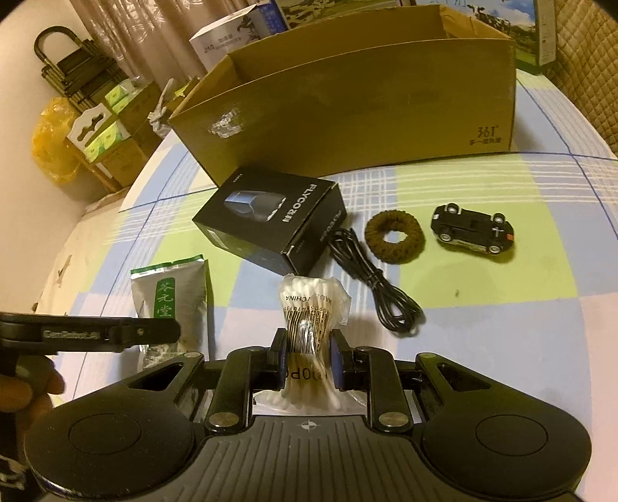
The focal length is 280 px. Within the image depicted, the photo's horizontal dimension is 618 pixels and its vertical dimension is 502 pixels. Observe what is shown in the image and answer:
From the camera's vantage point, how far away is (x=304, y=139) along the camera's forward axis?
25.9 centimetres

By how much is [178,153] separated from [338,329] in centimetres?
50.8

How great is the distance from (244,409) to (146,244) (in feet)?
1.226

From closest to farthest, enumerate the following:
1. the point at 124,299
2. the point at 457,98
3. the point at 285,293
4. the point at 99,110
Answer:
the point at 285,293, the point at 457,98, the point at 124,299, the point at 99,110

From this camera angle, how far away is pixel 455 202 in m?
0.229

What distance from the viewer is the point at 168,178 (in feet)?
1.463

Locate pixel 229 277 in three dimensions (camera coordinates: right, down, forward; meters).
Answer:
(-0.075, 0.010, 0.269)

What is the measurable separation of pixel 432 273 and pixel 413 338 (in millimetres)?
53

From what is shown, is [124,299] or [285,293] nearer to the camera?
[285,293]

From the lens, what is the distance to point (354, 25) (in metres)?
0.295

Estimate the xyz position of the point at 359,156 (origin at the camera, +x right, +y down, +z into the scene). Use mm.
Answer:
(51, -111, 272)

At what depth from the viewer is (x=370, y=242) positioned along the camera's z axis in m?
0.222

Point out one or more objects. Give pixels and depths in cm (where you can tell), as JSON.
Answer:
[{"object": "black toy car", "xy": [472, 229], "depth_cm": 18.8}, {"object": "open cardboard box", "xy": [347, 116], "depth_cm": 23.1}, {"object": "black cable", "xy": [370, 278]}, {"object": "black product box", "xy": [270, 216], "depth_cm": 23.0}, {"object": "brown scrunchie", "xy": [393, 237], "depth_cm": 23.2}]

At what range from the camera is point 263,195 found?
0.248 metres

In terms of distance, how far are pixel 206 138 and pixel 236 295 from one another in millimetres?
160

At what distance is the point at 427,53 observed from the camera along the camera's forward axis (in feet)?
0.547

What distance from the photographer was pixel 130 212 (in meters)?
0.436

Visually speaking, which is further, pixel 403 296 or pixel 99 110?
pixel 99 110
